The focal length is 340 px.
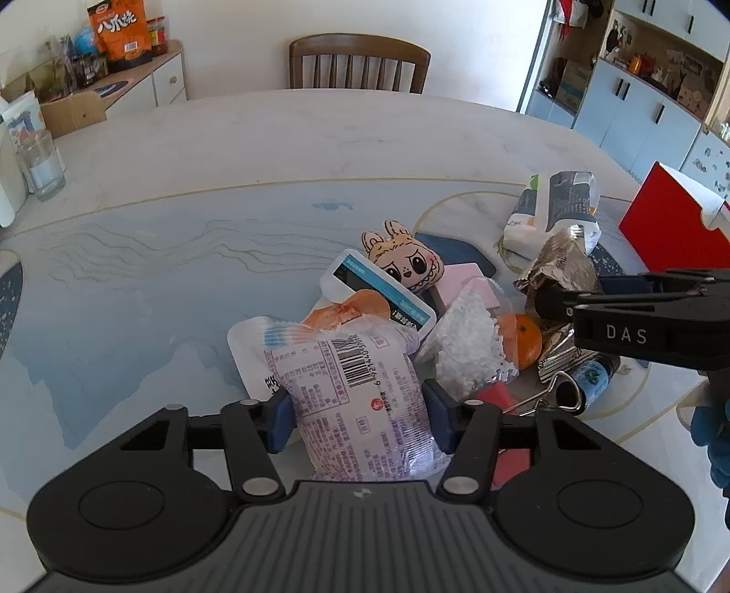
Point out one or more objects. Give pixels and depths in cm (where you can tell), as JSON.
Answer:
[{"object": "binder clip", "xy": [560, 392], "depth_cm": 18.0}, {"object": "purple-printed clear snack packet", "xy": [347, 379]}, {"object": "plush toy", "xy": [403, 262], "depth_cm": 21.4}, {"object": "glass", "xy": [44, 169]}, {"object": "chair", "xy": [361, 64], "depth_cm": 94.9}, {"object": "marbled table", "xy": [183, 274], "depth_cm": 22.7}]

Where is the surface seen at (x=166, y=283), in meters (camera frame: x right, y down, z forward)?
(-0.142, -0.015, 0.221)

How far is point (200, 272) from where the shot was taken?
0.230m

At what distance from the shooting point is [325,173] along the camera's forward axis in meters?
0.322

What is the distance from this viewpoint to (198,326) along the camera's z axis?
0.664ft

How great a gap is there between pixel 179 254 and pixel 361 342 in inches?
7.13

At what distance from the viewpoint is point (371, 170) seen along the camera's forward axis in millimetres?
334

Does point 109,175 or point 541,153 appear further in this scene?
point 541,153

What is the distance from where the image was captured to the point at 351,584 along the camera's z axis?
3.7cm

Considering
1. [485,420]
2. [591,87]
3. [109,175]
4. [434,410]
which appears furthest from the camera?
[591,87]

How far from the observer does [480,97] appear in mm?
1125

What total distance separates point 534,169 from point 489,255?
9.00 inches

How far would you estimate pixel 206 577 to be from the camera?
34 mm

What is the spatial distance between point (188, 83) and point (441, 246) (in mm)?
1145

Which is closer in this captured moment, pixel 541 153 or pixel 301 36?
pixel 541 153

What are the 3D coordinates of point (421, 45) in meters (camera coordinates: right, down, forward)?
(0.212, -0.908, 0.936)

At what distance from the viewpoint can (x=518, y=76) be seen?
1.053 meters

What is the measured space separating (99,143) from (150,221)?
29.2 cm
